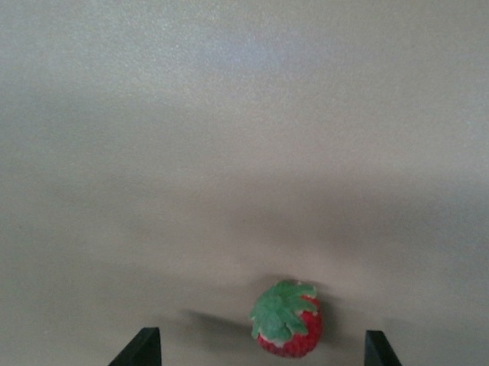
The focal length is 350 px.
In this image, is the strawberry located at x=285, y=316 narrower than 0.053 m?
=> yes
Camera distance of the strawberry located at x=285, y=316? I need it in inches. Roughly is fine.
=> 6 in or so.
